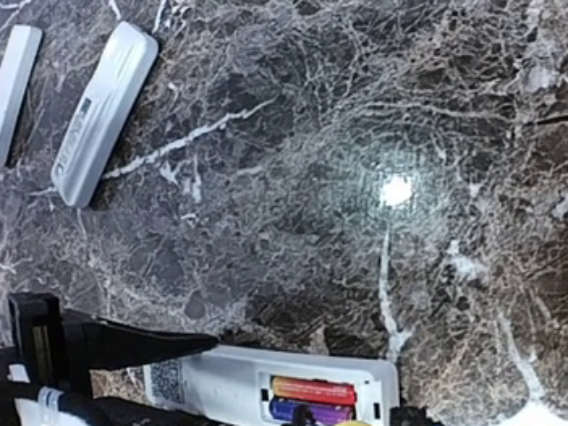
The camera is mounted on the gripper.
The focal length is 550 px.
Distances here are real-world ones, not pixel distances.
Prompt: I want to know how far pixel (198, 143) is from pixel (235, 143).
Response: approximately 1.2 inches

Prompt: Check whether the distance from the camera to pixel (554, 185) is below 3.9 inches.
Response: no

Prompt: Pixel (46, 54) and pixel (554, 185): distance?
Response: approximately 17.7 inches

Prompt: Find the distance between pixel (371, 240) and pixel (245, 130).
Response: approximately 3.9 inches

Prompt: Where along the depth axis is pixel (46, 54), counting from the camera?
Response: approximately 18.6 inches

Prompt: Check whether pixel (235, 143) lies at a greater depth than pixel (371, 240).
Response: yes

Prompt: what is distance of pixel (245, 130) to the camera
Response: approximately 11.6 inches

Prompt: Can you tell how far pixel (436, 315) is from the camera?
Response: approximately 8.5 inches

